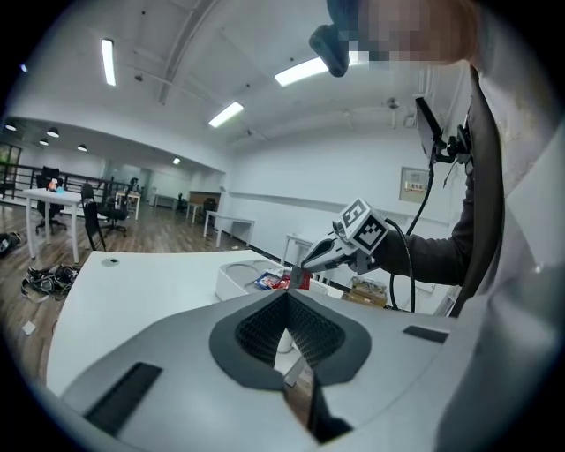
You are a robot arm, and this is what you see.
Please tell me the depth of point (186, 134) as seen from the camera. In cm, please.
283.7 centimetres.
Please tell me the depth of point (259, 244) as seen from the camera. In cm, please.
326.1 centimetres.
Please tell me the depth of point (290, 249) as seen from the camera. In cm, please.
271.1 centimetres.
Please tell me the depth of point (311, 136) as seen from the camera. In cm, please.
258.0 centimetres.
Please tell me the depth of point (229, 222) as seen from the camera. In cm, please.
412.0 centimetres.
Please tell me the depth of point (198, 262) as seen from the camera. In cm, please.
47.6 centimetres.
